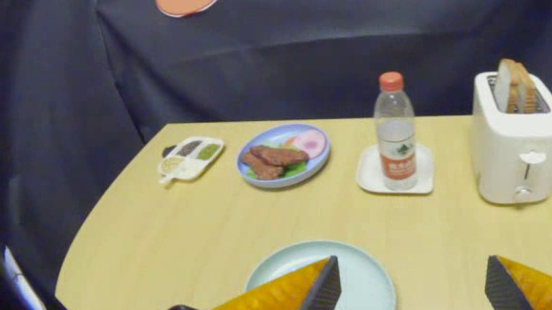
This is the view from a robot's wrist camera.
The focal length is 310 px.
From the lens, the white toaster at pixel [519, 138] is about 30.0 cm away.
The distance from the light wooden table at pixel [436, 229] to pixel [468, 72] is 51.3 cm.
The light wooden table at pixel [436, 229] has a depth from the camera of 40.4 cm.
Weighing the white square coaster at pixel [371, 175] against the white divided condiment dish at pixel [189, 158] for camera distance, the nearer is the white square coaster.
From where the picture was taken, pixel [468, 72] is about 64.5 cm away.
Pixel [232, 244] and the pale green round plate at pixel [360, 291] sit about 24.1 cm from each other.
